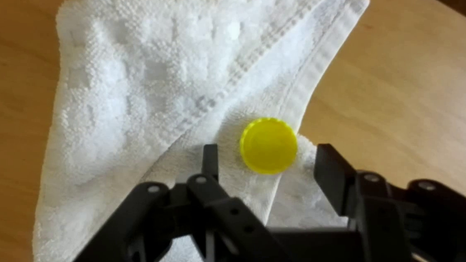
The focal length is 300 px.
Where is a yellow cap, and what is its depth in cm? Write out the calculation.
Pixel: (268, 146)
Edges: (239, 145), (297, 145)
Apparent size = 297 - 239 = 58 px
True size ≈ 3.1 cm
Depth = focal length · true size / apparent size = 300 · 3.1 / 58 = 16.0 cm
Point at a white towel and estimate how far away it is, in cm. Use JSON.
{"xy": [113, 109], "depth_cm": 13.5}
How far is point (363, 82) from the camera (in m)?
0.19
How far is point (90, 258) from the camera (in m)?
0.08
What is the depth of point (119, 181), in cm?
14.6
